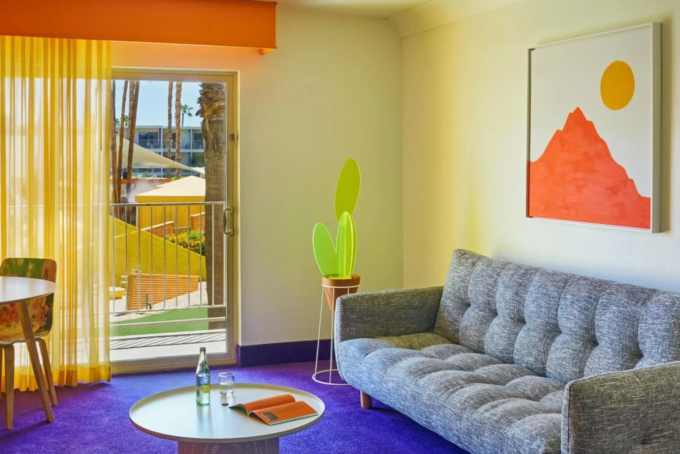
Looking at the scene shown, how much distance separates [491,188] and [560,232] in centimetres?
71

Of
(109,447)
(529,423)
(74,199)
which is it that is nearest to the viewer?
(529,423)

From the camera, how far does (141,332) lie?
5779 millimetres

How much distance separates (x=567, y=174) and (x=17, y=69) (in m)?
3.33

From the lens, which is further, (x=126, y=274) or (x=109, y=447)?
(x=126, y=274)

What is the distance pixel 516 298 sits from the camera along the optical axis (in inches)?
169

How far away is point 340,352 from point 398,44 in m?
2.49

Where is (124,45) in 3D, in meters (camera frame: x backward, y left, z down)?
(-5.28, 1.39, -1.17)

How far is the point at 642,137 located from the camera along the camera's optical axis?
12.4ft

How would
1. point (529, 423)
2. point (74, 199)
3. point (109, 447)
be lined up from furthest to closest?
point (74, 199), point (109, 447), point (529, 423)

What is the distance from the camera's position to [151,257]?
226 inches

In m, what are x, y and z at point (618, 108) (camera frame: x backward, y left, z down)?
(-3.92, -1.34, -0.57)

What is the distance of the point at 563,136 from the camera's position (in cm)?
431

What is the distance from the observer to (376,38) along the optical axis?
592 cm

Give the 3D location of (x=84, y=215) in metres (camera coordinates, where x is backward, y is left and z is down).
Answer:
(-5.17, 1.62, -0.07)

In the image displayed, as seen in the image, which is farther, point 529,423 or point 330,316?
point 330,316

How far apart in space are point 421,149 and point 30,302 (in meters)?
2.81

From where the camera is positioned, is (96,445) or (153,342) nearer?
(96,445)

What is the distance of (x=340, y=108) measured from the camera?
5867mm

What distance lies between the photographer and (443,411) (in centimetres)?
363

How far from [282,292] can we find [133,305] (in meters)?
1.05

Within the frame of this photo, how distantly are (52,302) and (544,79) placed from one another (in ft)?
9.88

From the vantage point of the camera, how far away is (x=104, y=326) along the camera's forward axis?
5.24m
